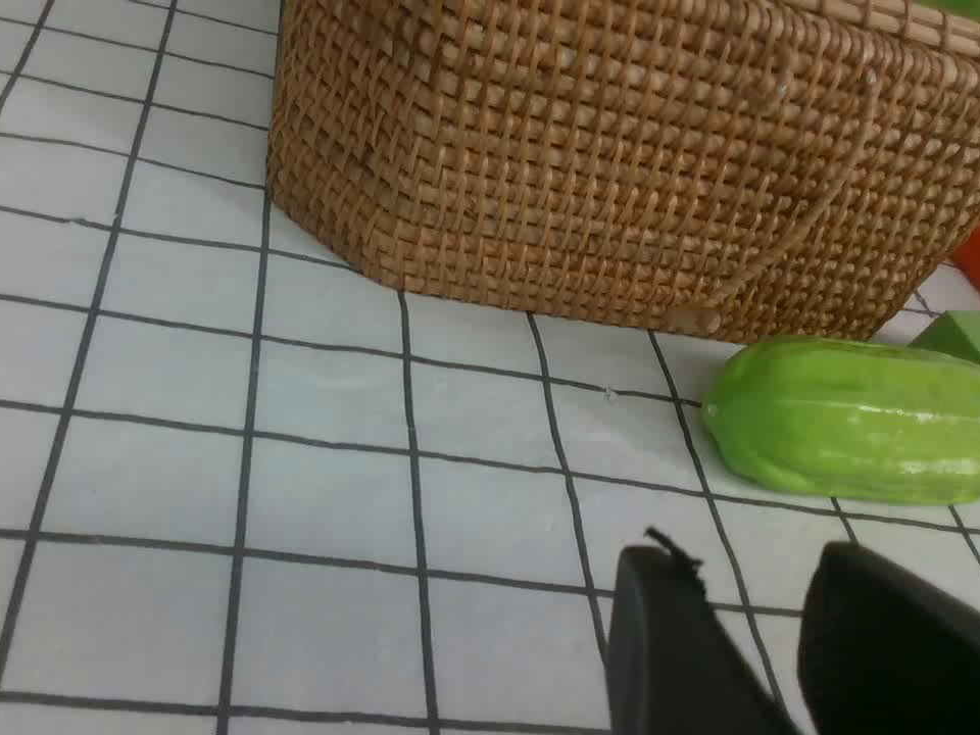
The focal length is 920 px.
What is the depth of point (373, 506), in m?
0.253
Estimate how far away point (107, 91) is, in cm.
35.7
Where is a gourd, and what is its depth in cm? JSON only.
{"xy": [873, 420], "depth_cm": 26.8}
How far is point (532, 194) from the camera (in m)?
0.281
